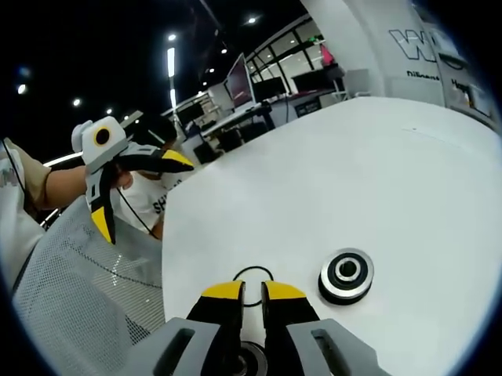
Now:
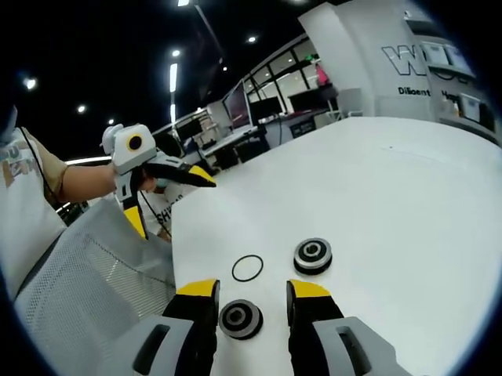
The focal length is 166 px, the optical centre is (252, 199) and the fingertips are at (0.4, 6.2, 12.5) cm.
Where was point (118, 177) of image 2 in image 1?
[88, 176]
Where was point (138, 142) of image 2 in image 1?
[105, 136]
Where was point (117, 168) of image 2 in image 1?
[87, 167]
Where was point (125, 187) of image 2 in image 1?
[95, 187]
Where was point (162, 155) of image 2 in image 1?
[134, 145]
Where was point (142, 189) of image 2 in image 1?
[118, 185]
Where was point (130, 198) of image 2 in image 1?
[98, 199]
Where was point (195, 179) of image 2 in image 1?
[172, 165]
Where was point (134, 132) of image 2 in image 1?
[101, 126]
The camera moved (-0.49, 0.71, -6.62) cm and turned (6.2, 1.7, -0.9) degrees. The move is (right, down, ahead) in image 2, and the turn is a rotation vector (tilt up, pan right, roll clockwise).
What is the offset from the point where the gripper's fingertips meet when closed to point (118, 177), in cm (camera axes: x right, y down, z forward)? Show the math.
In image 1: (88, 176)
Lens distortion: too large to triangulate
Depth ≈ 19.6 cm
Right of the camera ≈ -21.2 cm
Down from the camera ≈ -3.4 cm
From the fingertips = (right, down, depth) − fingertips = (-21.2, -3.4, 19.6) − (0.4, 6.2, 12.5) = (-21.6, -9.6, 7.1) cm
Would the fingertips close on that exact spot? no
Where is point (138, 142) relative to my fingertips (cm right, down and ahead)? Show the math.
In image 1: (105, 136)
Lens distortion: too large to triangulate
Depth ≈ 19.6 cm
Right of the camera ≈ -17.2 cm
Down from the camera ≈ -8.5 cm
From the fingertips = (right, down, depth) − fingertips = (-17.2, -8.5, 19.6) − (0.4, 6.2, 12.5) = (-17.6, -14.7, 7.1) cm
Would the fingertips close on that exact spot? no
